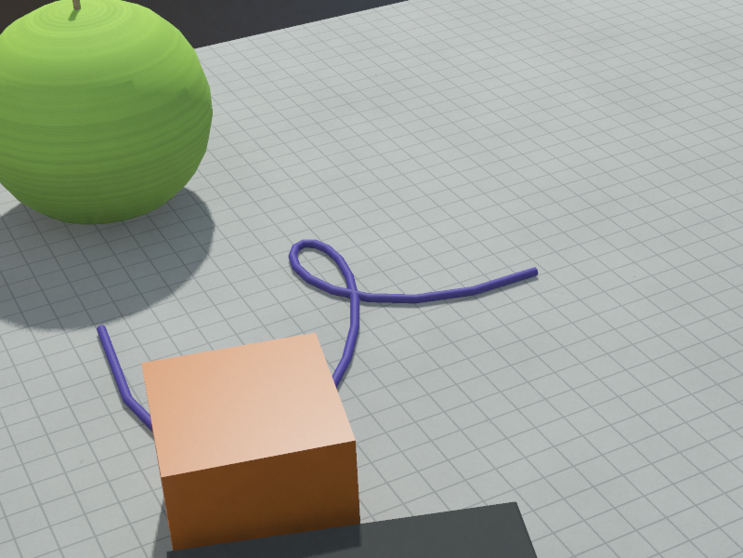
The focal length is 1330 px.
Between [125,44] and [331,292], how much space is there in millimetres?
107

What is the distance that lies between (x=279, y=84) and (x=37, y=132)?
0.164 metres

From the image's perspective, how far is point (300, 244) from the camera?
46.2 centimetres

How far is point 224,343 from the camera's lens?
419mm

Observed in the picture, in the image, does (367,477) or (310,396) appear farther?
(367,477)

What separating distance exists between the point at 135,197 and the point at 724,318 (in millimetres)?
200

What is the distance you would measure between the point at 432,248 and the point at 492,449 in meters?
0.108

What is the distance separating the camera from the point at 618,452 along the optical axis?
36.8cm

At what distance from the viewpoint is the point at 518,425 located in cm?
38.0

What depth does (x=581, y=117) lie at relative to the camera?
0.542m

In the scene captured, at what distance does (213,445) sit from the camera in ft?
1.010

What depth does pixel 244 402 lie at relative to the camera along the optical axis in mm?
321

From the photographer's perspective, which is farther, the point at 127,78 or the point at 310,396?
the point at 127,78

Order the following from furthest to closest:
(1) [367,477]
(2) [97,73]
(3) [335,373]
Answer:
(2) [97,73] > (3) [335,373] > (1) [367,477]

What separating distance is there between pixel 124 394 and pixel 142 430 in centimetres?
1.5

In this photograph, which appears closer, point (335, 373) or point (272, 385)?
point (272, 385)

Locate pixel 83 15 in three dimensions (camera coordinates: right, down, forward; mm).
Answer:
(-97, -89, 450)

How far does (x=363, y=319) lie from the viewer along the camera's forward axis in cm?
42.7

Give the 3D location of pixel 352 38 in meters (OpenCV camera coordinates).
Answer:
(-0.009, -0.112, 0.621)

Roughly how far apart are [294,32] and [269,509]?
361mm

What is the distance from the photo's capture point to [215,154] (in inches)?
20.76

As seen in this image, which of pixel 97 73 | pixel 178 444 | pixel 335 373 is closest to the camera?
pixel 178 444

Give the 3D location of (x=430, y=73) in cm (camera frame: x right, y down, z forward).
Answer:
(2.6, -9.0, 58.5)
